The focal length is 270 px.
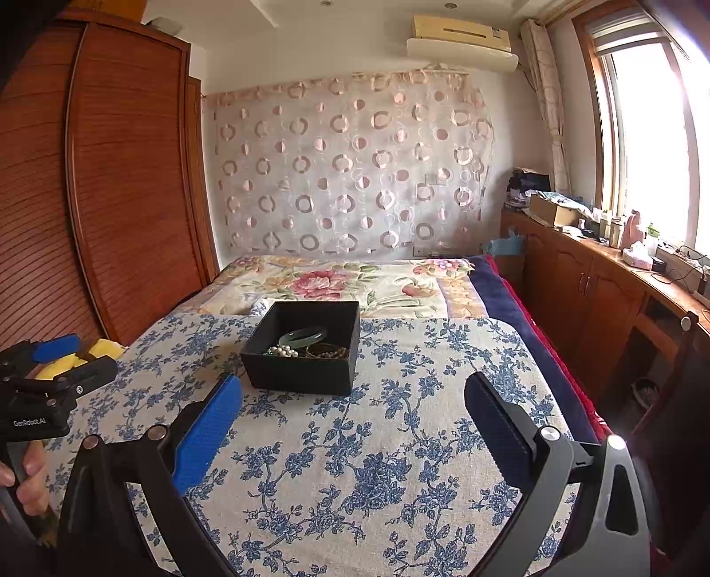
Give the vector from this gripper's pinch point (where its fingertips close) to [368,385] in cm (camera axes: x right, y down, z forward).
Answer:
(1.7, 6.7, 18.6)

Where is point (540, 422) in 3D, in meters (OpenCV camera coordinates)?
(0.206, 0.136, 0.227)

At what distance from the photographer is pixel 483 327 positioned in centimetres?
40.0

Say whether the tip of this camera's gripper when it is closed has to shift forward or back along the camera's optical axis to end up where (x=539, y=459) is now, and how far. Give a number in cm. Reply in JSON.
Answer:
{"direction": "back", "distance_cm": 7.4}

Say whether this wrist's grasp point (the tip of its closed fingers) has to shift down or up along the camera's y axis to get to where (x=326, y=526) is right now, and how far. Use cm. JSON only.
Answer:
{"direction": "down", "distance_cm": 14.8}

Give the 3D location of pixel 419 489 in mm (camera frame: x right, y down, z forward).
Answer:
(57, 165, 191)

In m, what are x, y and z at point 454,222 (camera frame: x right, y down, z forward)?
(0.796, -0.612, 2.004)

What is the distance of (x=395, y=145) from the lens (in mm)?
1810

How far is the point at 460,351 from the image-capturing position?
0.356 meters

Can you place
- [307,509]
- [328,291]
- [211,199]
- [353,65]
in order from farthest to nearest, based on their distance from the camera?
[211,199]
[353,65]
[328,291]
[307,509]

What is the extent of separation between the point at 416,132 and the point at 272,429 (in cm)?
210.4

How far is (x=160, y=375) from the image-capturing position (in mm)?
328

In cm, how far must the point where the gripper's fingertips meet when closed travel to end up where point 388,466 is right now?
14.7

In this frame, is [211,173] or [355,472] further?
[211,173]

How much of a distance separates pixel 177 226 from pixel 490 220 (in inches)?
85.94

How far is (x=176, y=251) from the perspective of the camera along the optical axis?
112.1cm

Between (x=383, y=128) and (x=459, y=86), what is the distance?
73.4 centimetres

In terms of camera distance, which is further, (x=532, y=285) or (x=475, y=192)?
(x=475, y=192)

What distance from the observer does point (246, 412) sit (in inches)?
10.96

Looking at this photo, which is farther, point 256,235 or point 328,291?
point 256,235

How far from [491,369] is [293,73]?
236.7 centimetres

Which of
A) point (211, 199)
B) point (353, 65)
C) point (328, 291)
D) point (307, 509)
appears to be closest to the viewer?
point (307, 509)

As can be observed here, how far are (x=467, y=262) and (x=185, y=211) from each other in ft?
4.993

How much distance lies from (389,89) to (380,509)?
2271 mm

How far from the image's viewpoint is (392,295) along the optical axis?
3.765 feet

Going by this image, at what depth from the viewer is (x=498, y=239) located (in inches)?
63.90

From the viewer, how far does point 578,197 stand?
4.404ft
